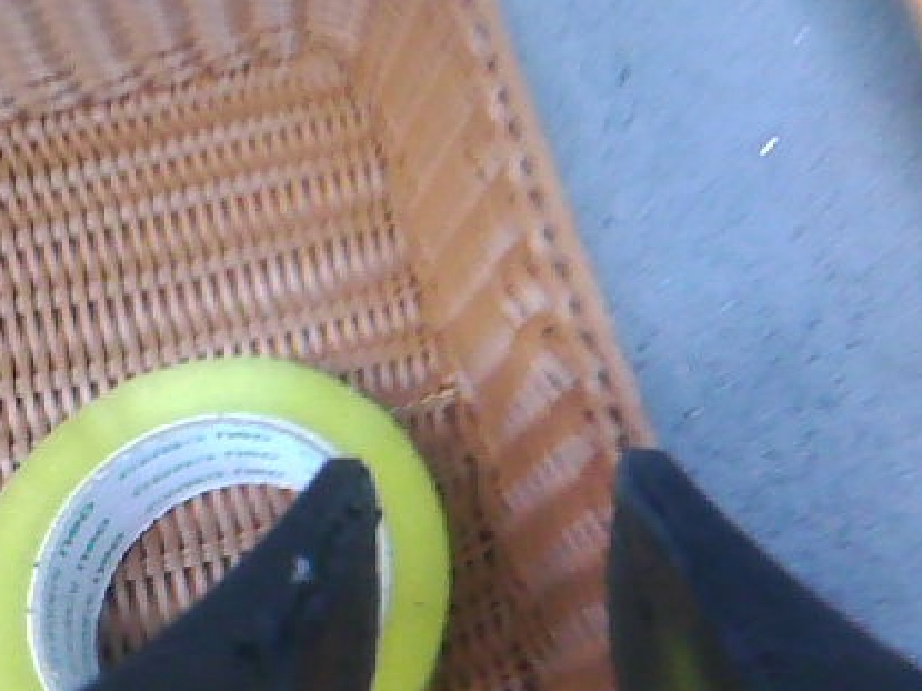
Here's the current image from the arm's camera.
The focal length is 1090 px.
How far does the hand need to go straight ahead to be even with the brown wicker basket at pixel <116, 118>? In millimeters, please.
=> I'd say 255 millimeters.
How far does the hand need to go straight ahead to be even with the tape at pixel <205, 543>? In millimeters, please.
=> I'd say 157 millimeters.
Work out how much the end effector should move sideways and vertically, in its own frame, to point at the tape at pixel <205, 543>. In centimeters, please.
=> The gripper should go 7.5 centimeters to the left and 10.1 centimeters down.
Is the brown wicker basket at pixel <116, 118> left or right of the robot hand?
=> Confirmed: left.
